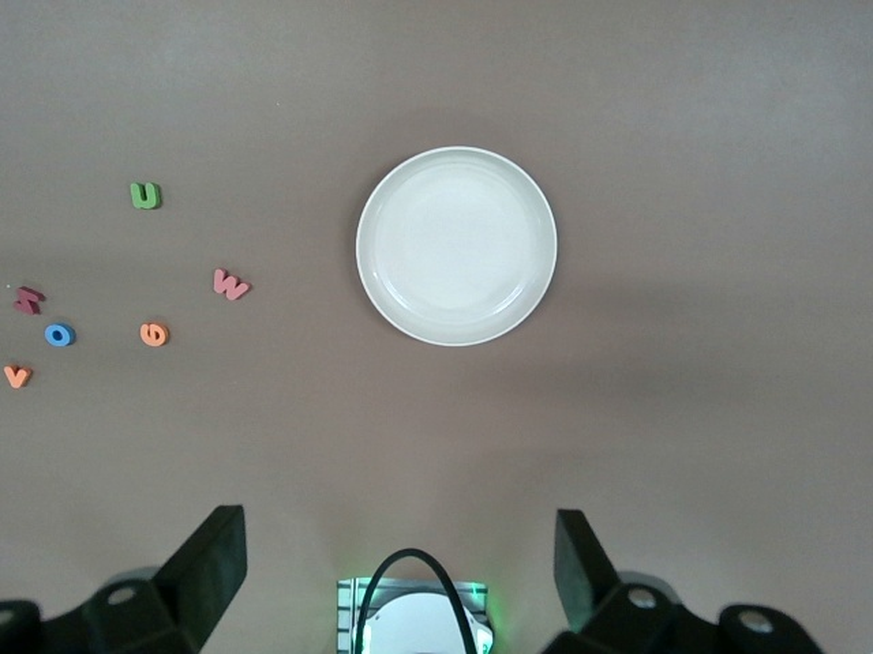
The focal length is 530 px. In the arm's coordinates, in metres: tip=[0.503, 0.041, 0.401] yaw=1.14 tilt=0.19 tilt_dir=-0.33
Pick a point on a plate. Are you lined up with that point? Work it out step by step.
Plate: pixel (456, 230)
Where the gripper would land: (417, 269)
Gap right in the picture ~ 0.041 m
Gap up in the picture ~ 0.038 m
Picture right, in the arm's axes = (cos(yaw), sin(yaw)) = (cos(1.14), sin(1.14)) = (0.418, 0.909)
Picture up, in the arm's axes = (-sin(yaw), cos(yaw)) = (-0.909, 0.418)
Move = gap right * picture right + gap up * picture up = 0.041 * (0.418, 0.909) + 0.038 * (-0.909, 0.418) = (-0.017, 0.053) m
Goal = tip + move = (0.503, 0.041) + (-0.017, 0.053) = (0.486, 0.094) m
Distance to move = sqrt((-0.017)**2 + 0.053**2) = 0.056 m
Lined up (within 0.02 m)? 0.056 >= 0.02, so no
